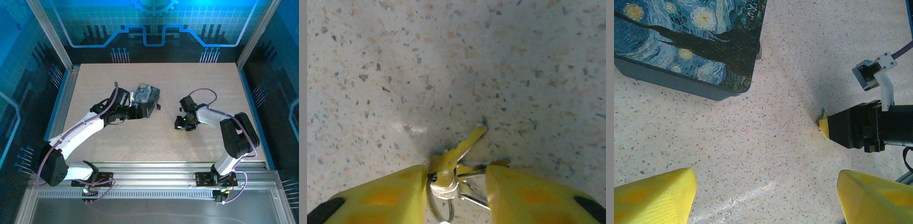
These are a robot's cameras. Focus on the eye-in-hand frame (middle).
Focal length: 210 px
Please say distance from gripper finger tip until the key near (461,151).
It's 1.1 centimetres.
